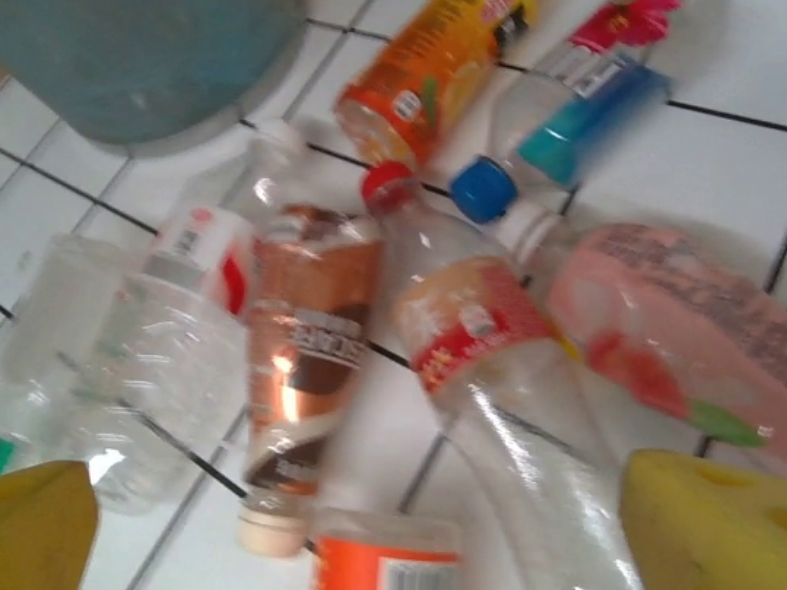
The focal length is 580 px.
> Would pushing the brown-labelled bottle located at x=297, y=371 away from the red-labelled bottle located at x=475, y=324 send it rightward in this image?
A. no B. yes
A
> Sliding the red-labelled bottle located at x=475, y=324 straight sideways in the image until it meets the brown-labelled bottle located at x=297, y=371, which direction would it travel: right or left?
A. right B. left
B
